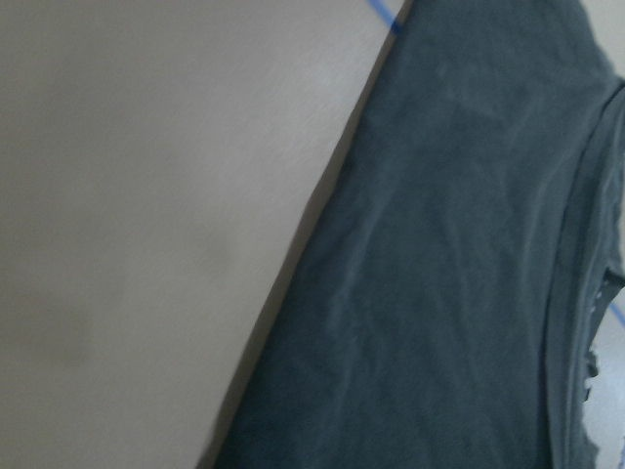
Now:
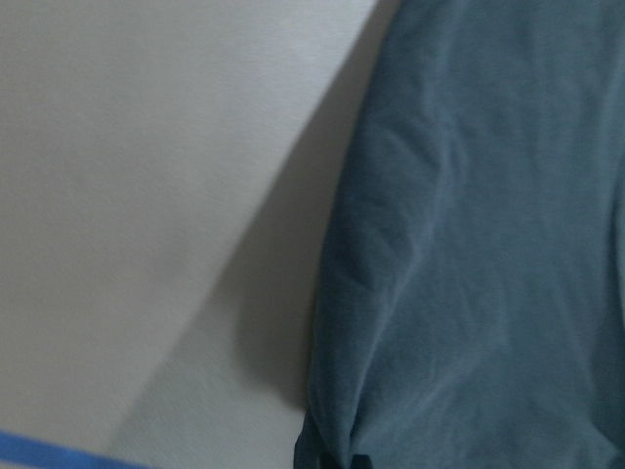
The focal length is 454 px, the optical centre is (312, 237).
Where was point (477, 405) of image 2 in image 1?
out of view
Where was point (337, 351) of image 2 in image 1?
out of view
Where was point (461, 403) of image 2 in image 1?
out of view
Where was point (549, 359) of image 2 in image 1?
out of view
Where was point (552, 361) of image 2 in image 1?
out of view
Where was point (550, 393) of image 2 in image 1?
out of view
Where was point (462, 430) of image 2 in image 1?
out of view
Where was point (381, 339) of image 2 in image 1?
out of view
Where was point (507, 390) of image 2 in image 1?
out of view
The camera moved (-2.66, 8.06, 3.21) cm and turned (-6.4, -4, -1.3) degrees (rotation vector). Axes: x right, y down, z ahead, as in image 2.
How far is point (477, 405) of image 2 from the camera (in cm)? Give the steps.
In image 1: out of view, so can't triangulate
Estimated depth ≈ 22.2 cm
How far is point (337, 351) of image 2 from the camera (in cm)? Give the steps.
In image 1: out of view, so can't triangulate
Estimated depth ≈ 16.4 cm
